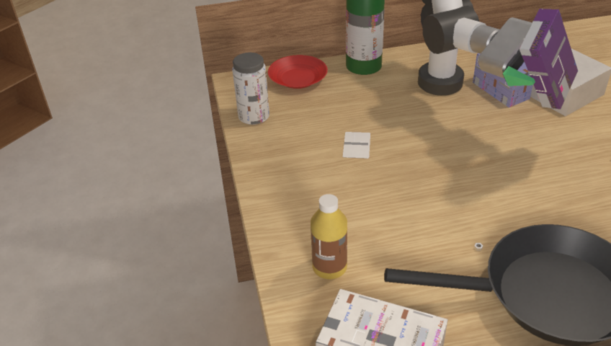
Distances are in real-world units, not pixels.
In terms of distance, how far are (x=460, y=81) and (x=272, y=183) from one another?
514 mm

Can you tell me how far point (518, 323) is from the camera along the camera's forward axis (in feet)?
3.429

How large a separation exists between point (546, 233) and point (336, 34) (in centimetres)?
86.0

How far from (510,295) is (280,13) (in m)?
0.957

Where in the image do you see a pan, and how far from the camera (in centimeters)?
[542, 282], 110.9 centimeters

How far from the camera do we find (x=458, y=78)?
60.00 inches

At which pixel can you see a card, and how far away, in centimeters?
[357,145], 140.9 centimeters

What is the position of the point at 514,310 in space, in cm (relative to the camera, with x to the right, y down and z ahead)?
(33.2, 21.8, 106.9)

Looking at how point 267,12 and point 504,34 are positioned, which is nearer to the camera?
point 504,34

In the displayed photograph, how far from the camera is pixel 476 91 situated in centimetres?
154.4

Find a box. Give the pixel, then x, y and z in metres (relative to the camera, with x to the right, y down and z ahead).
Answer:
(549, 58), at (0.421, -0.198, 1.159)

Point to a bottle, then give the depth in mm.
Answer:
[328, 239], 1074 mm

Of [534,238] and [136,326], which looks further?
[136,326]

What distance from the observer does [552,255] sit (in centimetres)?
115.3

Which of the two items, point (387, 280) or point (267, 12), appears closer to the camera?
point (387, 280)

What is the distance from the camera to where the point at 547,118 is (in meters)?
1.457

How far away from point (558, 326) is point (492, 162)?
1.323 ft

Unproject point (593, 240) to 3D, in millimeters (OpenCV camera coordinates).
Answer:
(485, 113, 1131)

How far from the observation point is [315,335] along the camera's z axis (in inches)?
41.40

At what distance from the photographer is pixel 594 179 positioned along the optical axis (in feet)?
4.276

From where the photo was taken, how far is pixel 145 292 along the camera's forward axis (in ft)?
7.594
